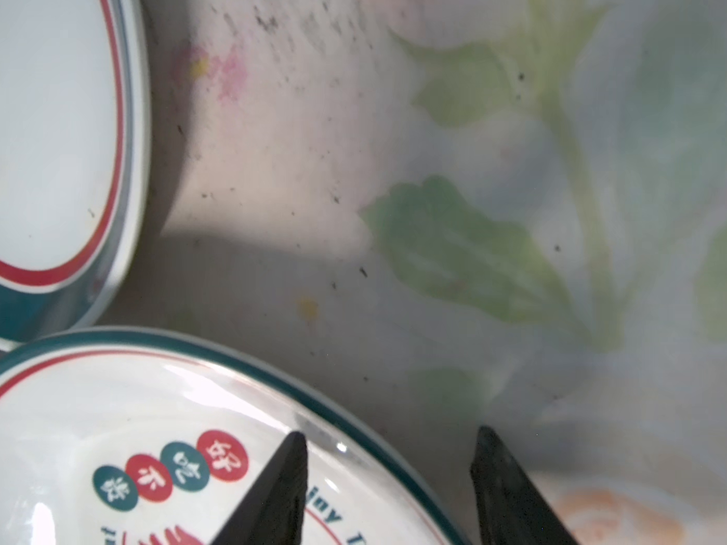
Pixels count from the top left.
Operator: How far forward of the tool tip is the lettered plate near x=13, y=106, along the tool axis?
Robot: 0.069 meters
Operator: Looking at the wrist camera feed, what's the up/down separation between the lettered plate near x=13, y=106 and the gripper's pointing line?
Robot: up: 0.073 meters
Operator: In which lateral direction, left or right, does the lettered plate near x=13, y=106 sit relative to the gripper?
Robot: left
